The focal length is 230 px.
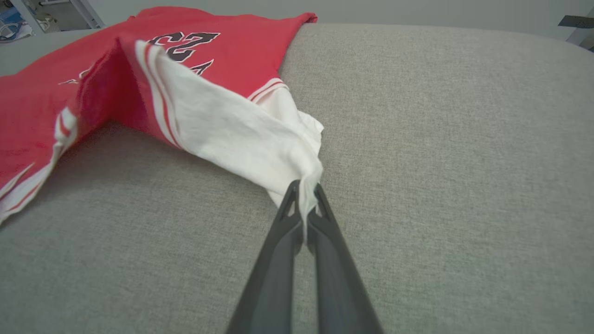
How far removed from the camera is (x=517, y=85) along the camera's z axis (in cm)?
20.5

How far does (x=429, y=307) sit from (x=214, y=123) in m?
0.161

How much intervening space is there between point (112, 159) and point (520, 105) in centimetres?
35.4

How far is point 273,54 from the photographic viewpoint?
23.2 centimetres

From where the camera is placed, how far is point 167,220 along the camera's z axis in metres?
0.157

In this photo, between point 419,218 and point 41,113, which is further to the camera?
point 41,113

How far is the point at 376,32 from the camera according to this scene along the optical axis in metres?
0.274

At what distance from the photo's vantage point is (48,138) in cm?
18.8

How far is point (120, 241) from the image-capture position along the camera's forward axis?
0.152m

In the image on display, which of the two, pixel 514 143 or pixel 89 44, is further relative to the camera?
pixel 89 44

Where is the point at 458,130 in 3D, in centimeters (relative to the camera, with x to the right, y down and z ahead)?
(12.9, -2.8, 17.9)

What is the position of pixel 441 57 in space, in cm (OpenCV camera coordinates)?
(15.2, -11.4, 23.4)

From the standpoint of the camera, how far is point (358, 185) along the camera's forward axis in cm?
15.9

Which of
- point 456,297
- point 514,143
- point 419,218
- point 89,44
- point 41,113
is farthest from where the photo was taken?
point 89,44

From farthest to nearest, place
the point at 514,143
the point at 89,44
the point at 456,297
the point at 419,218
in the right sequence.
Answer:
the point at 89,44, the point at 514,143, the point at 419,218, the point at 456,297

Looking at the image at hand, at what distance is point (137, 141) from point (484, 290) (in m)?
0.269

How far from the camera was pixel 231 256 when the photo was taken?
141 mm

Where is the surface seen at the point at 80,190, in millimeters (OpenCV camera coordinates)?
(-172, 20, 175)

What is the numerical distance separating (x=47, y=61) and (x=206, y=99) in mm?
308

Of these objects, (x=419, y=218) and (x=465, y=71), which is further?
(x=465, y=71)

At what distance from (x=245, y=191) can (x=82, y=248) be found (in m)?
0.120

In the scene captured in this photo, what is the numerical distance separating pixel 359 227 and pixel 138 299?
0.468 feet

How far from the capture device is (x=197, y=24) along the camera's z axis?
11.57 inches
